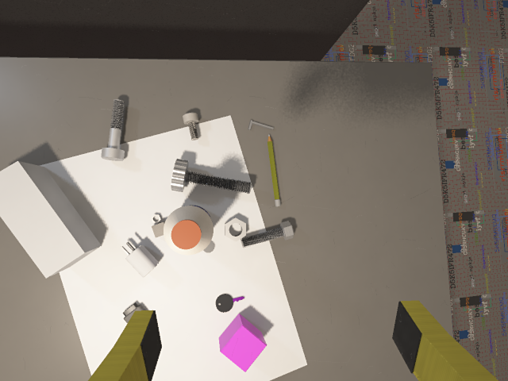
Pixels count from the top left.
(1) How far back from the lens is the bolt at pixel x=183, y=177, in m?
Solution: 0.432
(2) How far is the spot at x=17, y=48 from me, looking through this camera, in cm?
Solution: 88.1
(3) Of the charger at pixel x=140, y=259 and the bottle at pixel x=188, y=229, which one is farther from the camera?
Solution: charger
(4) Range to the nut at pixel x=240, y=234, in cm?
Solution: 47.3
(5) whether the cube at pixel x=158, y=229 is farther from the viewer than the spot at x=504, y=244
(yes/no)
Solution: No
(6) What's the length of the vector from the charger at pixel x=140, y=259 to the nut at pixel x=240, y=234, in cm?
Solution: 14.7
